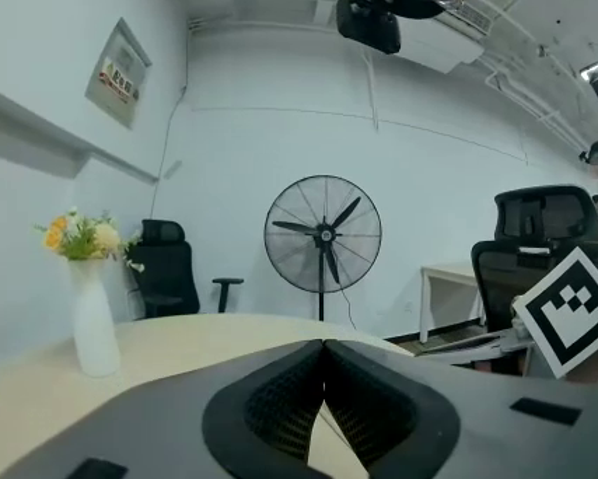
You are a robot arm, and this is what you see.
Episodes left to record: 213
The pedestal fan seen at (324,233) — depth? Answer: 1.35 metres
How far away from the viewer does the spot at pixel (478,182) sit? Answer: 1.91 metres
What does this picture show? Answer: A gripper points across a light-coloured table with a white vase of flowers on it, with a black fan, office chairs and white walls beyond.
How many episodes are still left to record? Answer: 213 episodes
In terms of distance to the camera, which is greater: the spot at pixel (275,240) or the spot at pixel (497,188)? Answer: The spot at pixel (497,188)
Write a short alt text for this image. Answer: Gripper's view of an office with a vase of flowers, a black fan and chairs.
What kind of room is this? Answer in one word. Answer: Office
